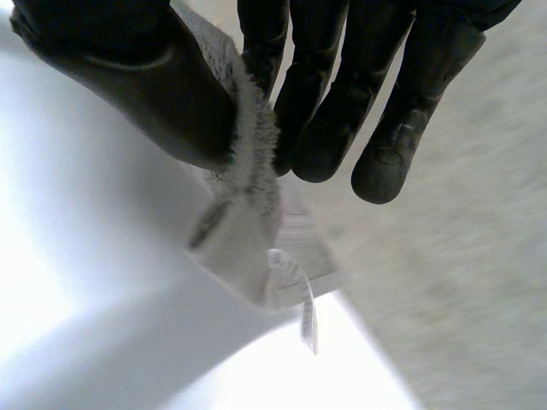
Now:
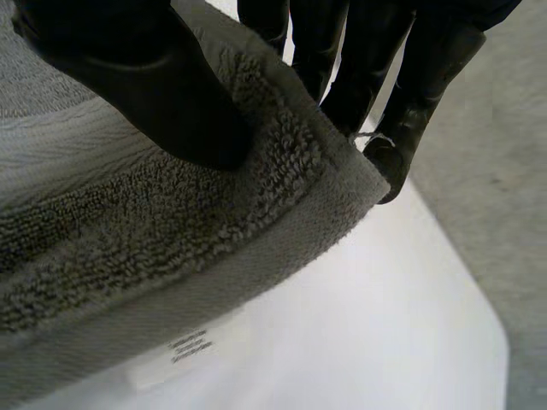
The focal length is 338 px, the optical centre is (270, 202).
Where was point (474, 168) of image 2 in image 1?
[404, 301]
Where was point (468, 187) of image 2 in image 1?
[402, 318]
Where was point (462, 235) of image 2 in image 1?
[404, 363]
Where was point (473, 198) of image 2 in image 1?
[407, 328]
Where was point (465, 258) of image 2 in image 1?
[409, 386]
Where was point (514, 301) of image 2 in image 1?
out of view
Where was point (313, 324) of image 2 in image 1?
out of view
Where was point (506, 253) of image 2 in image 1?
[443, 380]
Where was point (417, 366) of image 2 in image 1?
out of view
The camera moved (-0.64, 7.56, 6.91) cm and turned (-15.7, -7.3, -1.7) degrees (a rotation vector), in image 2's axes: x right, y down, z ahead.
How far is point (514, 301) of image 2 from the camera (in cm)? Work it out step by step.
Match in image 1: out of view, so can't triangulate
Depth by eye ≈ 54.6 cm
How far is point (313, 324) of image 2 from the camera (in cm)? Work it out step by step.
Match in image 1: out of view, so can't triangulate
Depth by eye ≈ 28.6 cm
